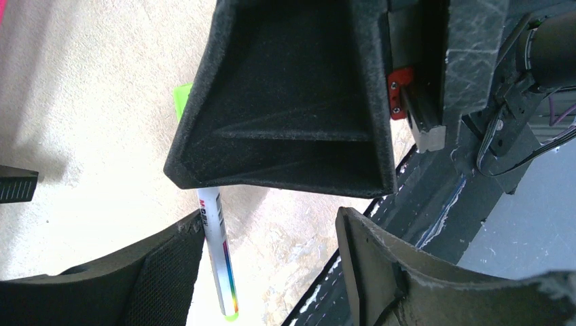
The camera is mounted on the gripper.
fingertips to the marker @ (x=206, y=207) under 3 inches? Answer in JSON.
Answer:
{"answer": true}
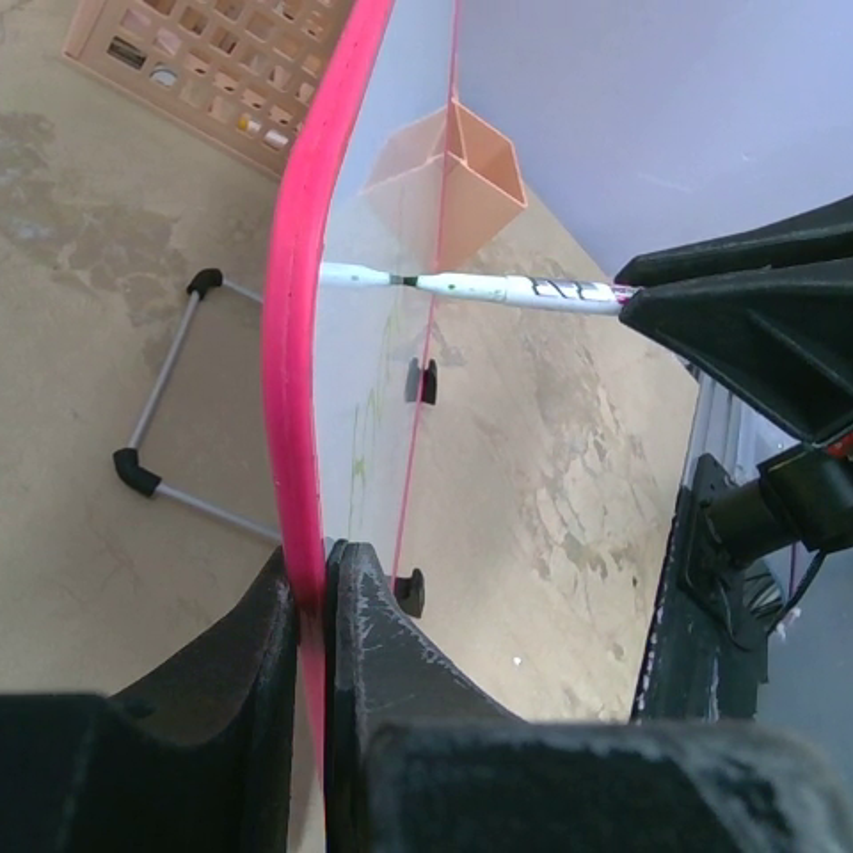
fingertips to the white marker @ (x=550, y=294) under 10 inches? Answer in JSON.
Answer:
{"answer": true}
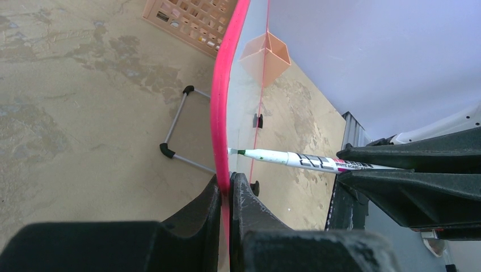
fingertips to the marker @ (x=294, y=160) under 1 inch? Answer in JSON.
Answer:
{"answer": false}
